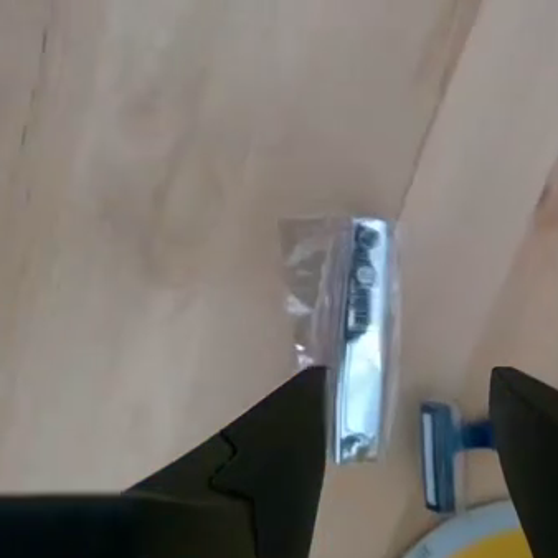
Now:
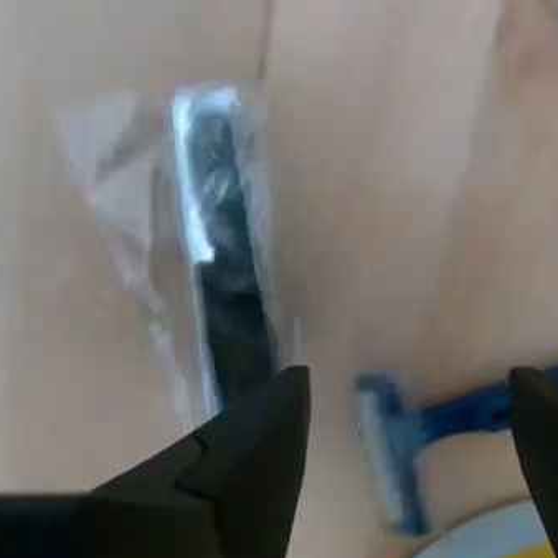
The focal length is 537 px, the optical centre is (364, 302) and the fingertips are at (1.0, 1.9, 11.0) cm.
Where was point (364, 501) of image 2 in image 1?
[413, 486]
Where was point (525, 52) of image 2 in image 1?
[556, 210]
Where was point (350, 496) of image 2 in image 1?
[403, 482]
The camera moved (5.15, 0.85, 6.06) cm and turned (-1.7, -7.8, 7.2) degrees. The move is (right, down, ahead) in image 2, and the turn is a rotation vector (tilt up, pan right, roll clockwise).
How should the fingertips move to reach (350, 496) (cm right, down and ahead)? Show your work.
In image 1: (403, 482)
Lens distortion: small
With the camera's turn undone = (403, 482) rotated by (1.7, 7.8, -7.2) degrees = (499, 457)
Parallax in x = 499 − 350 = 149 px
Pixels from centre = 499 − 364 = 135 px
Depth = (focal length × move right − pixels from centre × move ahead) ÷ parallax = (537 × 5.15 − 135 × 6.06) ÷ 149 = (2765.55 − 818.1) ÷ 149 = 1947.45 ÷ 149 = 13.1 cm
Right of the camera = (x − centre x) × depth ÷ focal length = (350 − 364) × 13.1 ÷ 537 = -0.3 cm
Down from the camera = (y − centre y) × depth ÷ focal length = (496 − 302) × 13.1 ÷ 537 = 4.7 cm
Offset = (right, down, depth) − fingertips = (-0.3, 4.7, 13.1) − (1.0, 1.9, 11.0) = (-1.3, 2.8, 2.1) cm
Would closing now pinch that exact spot? no
